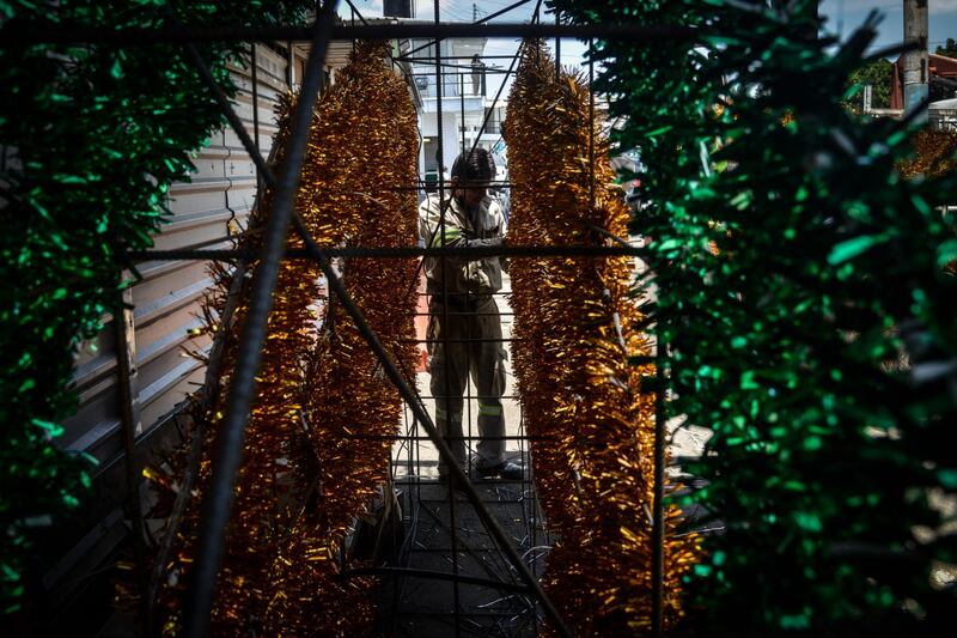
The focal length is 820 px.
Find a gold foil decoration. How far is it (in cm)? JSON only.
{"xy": [581, 363], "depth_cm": 232.2}
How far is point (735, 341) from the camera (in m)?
1.349
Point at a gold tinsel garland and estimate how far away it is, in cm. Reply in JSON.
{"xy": [306, 374], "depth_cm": 263.9}
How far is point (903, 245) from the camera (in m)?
1.131
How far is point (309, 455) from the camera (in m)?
2.625
